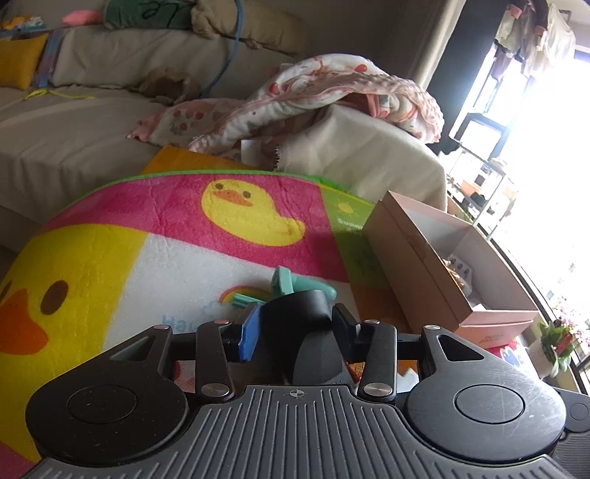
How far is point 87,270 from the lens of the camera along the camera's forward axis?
0.521 feet

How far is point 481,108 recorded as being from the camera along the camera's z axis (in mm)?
2138

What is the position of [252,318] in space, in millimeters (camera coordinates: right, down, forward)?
(-18, 32, 115)

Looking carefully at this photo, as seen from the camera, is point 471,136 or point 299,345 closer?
point 299,345

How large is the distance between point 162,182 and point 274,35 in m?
0.83

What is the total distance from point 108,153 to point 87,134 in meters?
0.12

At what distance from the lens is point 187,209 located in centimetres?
25.6

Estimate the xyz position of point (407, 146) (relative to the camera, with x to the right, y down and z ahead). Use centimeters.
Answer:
(19.5, -16.8, 43.1)

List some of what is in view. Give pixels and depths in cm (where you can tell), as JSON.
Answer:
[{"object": "duck play mat", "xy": [155, 217], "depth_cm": 22.8}, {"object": "pink box", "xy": [409, 265], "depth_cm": 26.5}, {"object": "potted plant", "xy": [551, 345]}, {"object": "teal toy", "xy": [286, 282]}, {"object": "flowered blanket", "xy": [313, 96], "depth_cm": 40.6}]

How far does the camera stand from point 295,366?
0.376 feet

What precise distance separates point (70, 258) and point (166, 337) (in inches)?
6.13

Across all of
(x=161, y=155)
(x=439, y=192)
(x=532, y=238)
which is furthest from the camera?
(x=532, y=238)

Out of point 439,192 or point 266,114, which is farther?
point 439,192

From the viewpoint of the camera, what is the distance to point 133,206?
0.23 meters

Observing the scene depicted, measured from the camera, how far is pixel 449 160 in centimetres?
231.0

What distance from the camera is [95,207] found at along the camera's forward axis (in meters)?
0.22

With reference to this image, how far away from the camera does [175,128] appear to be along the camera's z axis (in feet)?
1.78

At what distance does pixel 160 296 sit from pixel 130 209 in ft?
0.35
